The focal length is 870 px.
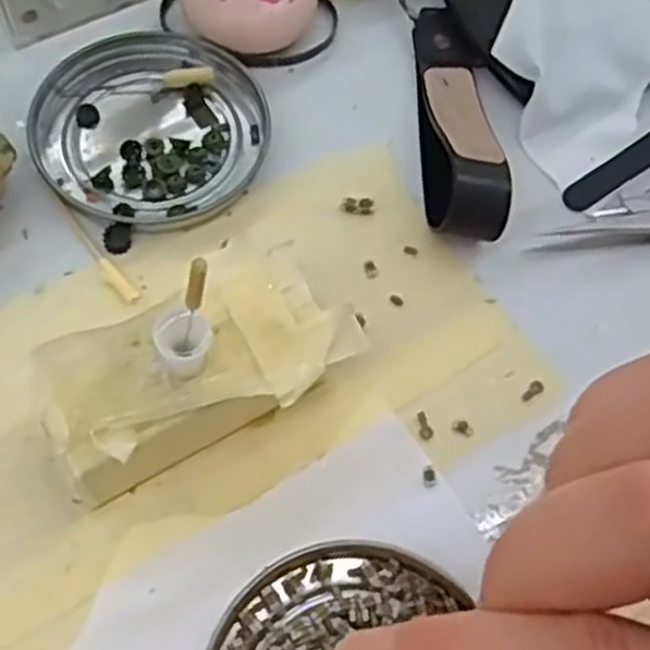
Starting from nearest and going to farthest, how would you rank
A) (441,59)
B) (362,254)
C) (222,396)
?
1. (222,396)
2. (362,254)
3. (441,59)

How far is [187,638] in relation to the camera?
0.234 metres

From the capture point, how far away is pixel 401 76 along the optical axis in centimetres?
31.9

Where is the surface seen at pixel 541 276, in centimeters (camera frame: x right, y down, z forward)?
(7.1, -1.6, 28.8)

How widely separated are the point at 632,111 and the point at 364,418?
160 millimetres

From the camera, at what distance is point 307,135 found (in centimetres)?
30.7

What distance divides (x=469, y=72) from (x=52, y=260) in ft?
0.533

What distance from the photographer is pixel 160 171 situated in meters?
0.291

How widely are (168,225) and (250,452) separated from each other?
81 mm

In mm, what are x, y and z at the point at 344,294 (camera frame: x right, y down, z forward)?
(6, -10, 281)

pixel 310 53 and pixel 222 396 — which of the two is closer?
pixel 222 396

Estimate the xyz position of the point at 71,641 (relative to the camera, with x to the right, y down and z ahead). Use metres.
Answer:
(-0.066, 0.082, 0.230)

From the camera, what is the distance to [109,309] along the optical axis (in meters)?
0.270

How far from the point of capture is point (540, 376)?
10.81 inches

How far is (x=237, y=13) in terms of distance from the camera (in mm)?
302

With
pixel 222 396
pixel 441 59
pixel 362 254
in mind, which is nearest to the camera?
pixel 222 396

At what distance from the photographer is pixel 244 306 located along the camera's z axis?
0.239 meters

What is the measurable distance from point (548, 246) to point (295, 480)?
0.117 metres

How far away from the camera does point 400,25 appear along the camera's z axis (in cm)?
32.9

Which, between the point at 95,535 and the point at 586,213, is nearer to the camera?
the point at 95,535

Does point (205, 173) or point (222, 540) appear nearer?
point (222, 540)

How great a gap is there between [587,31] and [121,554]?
24.1cm

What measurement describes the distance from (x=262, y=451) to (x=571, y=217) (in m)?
0.134
